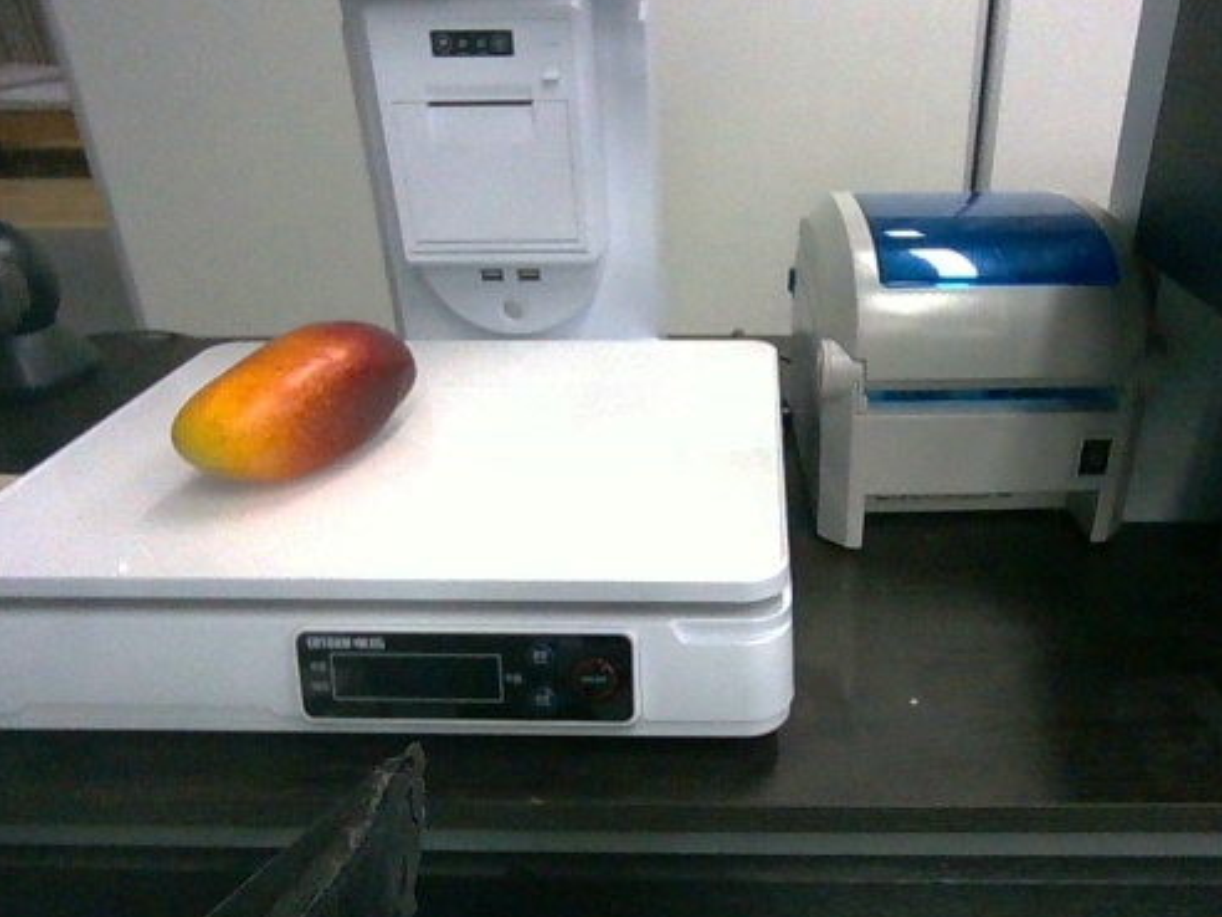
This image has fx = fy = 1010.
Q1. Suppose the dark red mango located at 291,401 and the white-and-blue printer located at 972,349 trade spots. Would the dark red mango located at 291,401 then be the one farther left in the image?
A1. no

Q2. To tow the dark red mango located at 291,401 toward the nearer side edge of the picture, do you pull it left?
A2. yes

